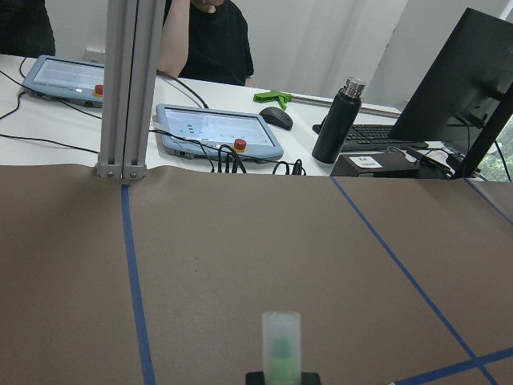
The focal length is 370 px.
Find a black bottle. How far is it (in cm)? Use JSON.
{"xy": [346, 103], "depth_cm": 93.4}
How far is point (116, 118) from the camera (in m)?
0.50
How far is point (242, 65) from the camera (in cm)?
145.7
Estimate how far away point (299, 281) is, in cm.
49.5
